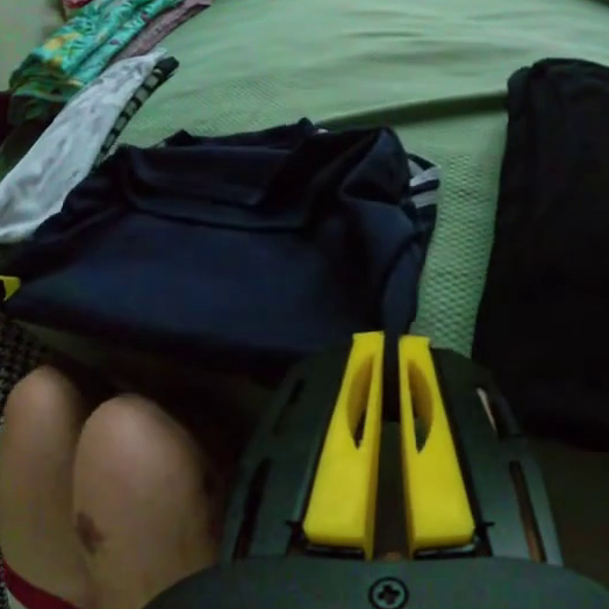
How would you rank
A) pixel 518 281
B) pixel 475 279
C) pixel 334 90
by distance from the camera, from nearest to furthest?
1. pixel 518 281
2. pixel 475 279
3. pixel 334 90

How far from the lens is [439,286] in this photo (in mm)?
236

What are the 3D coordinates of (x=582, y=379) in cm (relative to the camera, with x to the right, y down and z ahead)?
(14.0, 3.5, 12.0)

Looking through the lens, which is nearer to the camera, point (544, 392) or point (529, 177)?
point (544, 392)

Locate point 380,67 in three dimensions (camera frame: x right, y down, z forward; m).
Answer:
(0.081, -0.332, 0.387)

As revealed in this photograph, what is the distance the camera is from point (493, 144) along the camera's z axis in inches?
10.99

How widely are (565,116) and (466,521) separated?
0.286m

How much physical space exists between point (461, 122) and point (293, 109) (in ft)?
0.666

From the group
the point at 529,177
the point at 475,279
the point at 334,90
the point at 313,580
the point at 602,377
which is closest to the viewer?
the point at 313,580

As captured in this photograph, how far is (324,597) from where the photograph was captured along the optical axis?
0.040 metres

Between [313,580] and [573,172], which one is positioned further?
[573,172]

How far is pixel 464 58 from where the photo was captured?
0.366 m

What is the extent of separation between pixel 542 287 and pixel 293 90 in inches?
16.06

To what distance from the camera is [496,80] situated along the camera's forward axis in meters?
0.333

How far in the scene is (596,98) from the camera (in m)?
0.172

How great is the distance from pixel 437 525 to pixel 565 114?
29.2 cm

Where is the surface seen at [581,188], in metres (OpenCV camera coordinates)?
(0.170, -0.084, 0.152)

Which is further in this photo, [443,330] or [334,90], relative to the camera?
[334,90]

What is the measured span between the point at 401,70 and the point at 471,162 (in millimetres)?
210

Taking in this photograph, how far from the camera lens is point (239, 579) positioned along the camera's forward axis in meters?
0.045

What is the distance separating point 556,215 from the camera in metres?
0.153

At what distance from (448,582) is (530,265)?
170 mm

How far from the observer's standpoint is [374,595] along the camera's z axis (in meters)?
0.039
